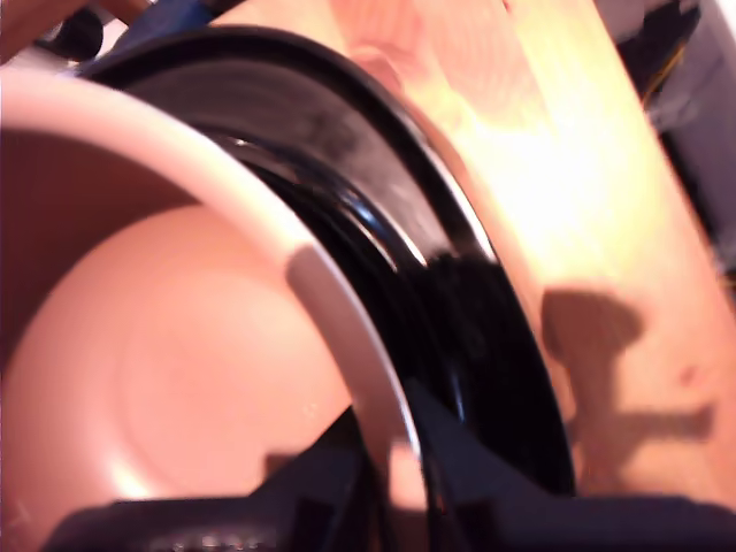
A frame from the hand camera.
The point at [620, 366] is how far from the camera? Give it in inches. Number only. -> 10.9
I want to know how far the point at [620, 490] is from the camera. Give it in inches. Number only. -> 10.9
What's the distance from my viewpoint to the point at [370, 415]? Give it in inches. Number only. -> 3.7
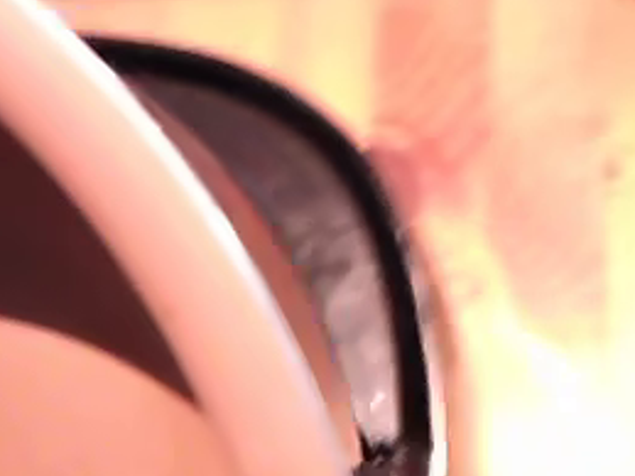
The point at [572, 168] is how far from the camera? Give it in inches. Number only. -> 17.1
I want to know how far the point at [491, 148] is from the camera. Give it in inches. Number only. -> 17.4
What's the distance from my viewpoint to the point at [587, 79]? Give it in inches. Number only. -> 17.7
